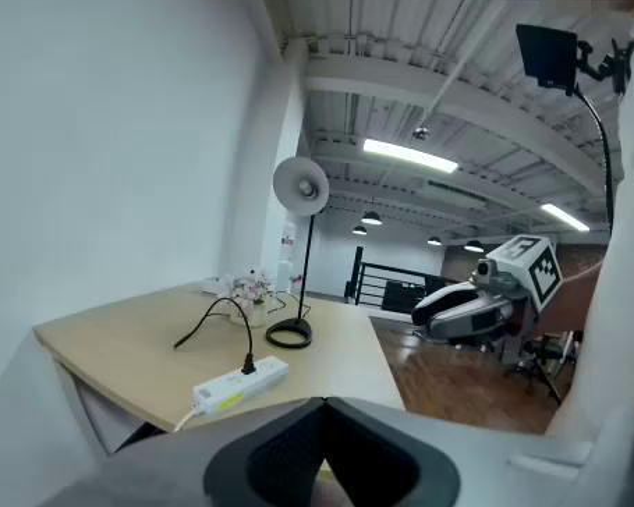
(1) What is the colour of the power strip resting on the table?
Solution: White, with a yellow label
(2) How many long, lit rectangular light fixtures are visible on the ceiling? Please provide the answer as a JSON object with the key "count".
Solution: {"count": 2}
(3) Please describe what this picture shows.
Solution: The picture shows an indoor room with a light wooden table holding a lamp, a power strip and a pot of flowers, while gripper jaws appear at the bottom edge and another gripper bearing a black-and-white marker is visible on the right.
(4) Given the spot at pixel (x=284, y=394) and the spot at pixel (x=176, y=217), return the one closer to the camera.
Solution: the spot at pixel (x=284, y=394)
